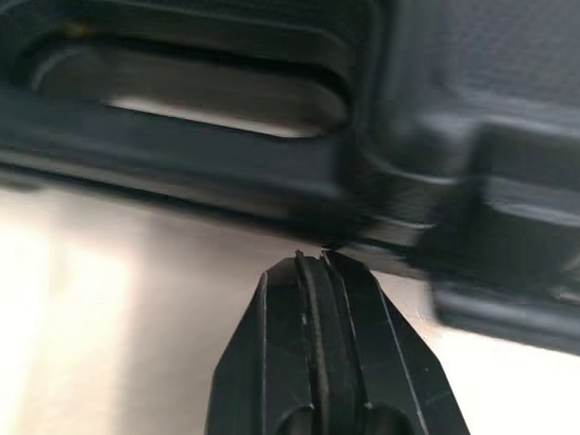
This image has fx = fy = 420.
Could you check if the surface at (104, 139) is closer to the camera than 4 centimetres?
No.
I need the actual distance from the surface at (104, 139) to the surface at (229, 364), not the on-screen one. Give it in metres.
roughly 0.045 metres
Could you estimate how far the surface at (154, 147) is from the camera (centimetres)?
Its depth is about 7.3 centimetres.
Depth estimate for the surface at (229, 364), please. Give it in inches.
Approximately 2.5 inches.
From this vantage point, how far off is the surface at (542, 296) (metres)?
I'd estimate 0.072 metres.
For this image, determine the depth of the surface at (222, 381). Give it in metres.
The surface at (222, 381) sits about 0.060 metres away.
